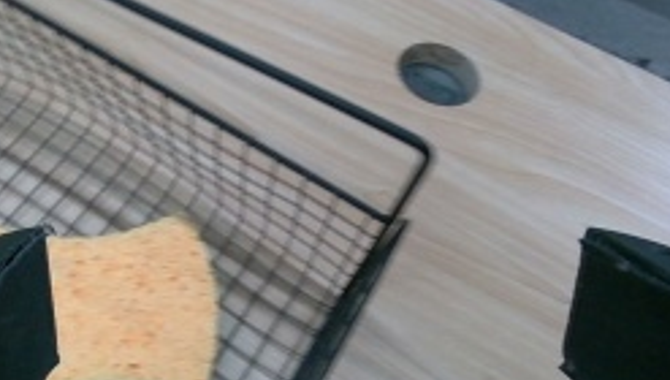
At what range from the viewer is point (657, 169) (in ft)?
1.146

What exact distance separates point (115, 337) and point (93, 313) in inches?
0.51

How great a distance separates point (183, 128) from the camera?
0.296m

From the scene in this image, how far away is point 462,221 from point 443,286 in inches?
1.53

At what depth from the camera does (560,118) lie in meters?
0.356

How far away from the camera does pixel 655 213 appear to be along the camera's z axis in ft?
1.089

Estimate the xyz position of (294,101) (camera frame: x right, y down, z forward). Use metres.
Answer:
(-0.023, -0.048, 0.323)

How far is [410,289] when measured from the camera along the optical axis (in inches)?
10.92

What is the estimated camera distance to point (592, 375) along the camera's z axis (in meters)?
0.090

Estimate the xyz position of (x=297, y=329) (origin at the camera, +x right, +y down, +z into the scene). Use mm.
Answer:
(-17, 61, 253)

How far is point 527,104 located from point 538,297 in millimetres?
121

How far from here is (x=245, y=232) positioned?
0.273 m

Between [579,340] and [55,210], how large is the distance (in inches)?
9.22

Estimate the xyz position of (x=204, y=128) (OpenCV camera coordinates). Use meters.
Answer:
(-0.068, -0.031, 0.299)

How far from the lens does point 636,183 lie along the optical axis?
0.340 m

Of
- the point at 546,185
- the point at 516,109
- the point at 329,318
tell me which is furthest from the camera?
the point at 516,109

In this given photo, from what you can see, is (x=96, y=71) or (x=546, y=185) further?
(x=546, y=185)

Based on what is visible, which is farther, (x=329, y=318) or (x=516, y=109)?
(x=516, y=109)

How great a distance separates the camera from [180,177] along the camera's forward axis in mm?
280

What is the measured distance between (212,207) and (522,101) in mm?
192

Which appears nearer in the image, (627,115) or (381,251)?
(381,251)

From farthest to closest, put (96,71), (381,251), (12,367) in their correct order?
(96,71) > (381,251) > (12,367)

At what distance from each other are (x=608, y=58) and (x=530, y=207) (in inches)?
5.39
